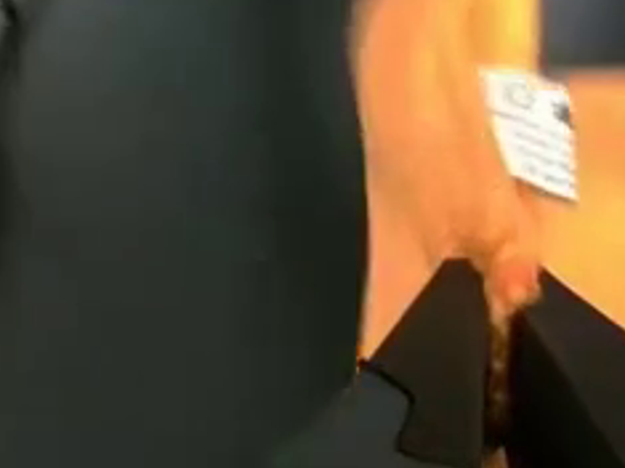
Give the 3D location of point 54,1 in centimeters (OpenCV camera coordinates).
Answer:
(-8.4, -7.7, 28.6)

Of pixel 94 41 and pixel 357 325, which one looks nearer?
pixel 357 325

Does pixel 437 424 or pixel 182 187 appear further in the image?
pixel 182 187

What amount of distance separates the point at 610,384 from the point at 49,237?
0.615 ft

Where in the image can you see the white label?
(533, 131)

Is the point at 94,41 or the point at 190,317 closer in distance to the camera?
the point at 190,317

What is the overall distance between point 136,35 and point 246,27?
34 millimetres

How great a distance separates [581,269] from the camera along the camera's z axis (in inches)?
8.11

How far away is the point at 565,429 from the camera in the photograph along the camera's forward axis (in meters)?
0.072

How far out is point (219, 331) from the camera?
21.2cm

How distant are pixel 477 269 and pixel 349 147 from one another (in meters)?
0.142

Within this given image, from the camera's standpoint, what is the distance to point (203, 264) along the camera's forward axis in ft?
0.732

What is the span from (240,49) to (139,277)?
0.083 metres

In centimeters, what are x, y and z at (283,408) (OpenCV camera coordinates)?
(-0.6, 3.9, 20.0)

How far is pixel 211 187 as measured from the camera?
0.778 feet

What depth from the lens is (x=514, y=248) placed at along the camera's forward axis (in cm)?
10.7

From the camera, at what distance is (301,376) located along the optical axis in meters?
0.204

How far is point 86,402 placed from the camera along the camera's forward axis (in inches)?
8.11
